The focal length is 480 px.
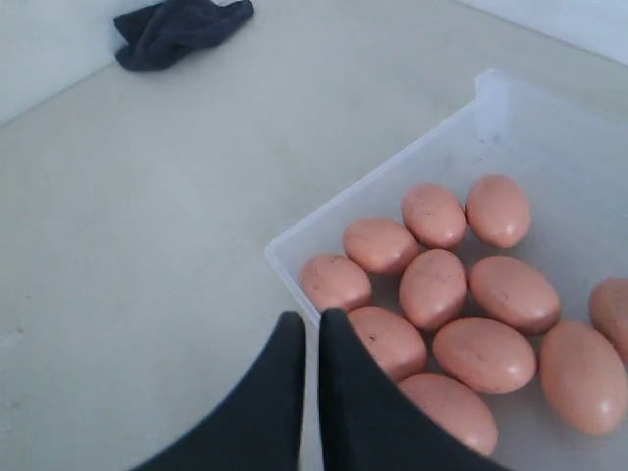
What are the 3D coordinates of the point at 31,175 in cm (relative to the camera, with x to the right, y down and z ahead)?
(-35.2, -5.0, 61.3)

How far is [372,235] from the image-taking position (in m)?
0.350

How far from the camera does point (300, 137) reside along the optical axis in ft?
1.708

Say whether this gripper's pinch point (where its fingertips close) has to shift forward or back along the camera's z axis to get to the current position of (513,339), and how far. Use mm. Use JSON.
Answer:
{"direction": "forward", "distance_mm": 163}

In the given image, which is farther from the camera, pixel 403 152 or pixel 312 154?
pixel 312 154

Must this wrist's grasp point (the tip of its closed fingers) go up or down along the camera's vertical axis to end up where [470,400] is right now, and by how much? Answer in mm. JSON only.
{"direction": "down", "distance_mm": 70}

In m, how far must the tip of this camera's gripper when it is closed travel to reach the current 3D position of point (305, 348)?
0.023

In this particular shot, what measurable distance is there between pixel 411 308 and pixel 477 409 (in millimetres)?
72

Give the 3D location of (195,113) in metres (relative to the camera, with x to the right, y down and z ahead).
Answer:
(-0.145, -0.126, 0.604)

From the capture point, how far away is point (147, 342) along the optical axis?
0.405m

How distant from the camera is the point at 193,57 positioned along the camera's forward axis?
697 millimetres

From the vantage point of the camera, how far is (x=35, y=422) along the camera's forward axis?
385 millimetres

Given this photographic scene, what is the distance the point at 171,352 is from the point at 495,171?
308 mm

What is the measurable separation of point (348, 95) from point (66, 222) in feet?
1.122

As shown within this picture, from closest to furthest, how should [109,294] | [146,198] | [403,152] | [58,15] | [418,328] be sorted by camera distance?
[418,328]
[403,152]
[109,294]
[146,198]
[58,15]

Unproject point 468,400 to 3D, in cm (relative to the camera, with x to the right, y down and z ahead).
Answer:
(8.5, 10.2, 26.7)

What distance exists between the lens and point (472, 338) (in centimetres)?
28.5

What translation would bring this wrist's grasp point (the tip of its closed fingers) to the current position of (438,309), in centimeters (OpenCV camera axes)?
(8.0, 2.8, 18.6)

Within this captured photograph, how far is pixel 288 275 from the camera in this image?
0.331 m

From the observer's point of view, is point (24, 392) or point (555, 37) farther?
point (555, 37)

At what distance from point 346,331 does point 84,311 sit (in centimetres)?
40.9

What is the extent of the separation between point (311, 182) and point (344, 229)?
0.110 meters

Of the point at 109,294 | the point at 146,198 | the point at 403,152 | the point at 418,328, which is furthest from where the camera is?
the point at 146,198

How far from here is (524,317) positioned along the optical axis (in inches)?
11.41

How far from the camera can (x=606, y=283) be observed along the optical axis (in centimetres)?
29.0

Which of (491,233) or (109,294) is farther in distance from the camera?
(109,294)
